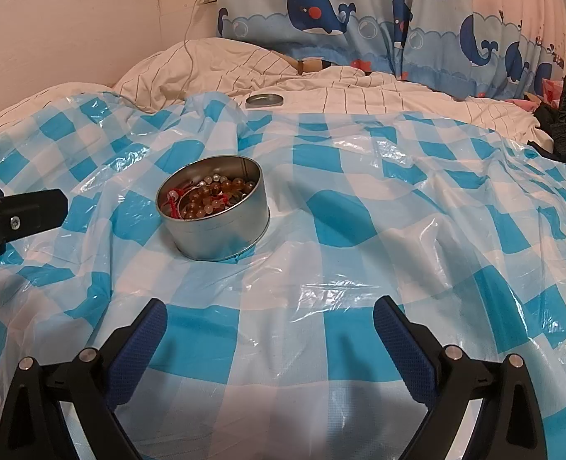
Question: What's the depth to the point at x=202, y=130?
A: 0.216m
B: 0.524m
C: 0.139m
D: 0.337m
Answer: D

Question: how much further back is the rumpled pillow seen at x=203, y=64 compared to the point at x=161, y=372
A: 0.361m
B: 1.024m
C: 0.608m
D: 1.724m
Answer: C

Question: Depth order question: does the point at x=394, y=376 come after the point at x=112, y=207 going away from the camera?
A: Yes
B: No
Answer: B

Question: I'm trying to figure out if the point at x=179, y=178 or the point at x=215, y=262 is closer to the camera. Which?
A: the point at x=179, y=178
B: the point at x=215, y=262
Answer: B

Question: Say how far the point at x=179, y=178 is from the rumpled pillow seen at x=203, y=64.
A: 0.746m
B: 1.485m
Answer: A

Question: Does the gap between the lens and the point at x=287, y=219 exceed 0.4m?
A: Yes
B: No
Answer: B

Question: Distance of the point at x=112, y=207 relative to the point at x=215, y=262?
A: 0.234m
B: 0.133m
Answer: B

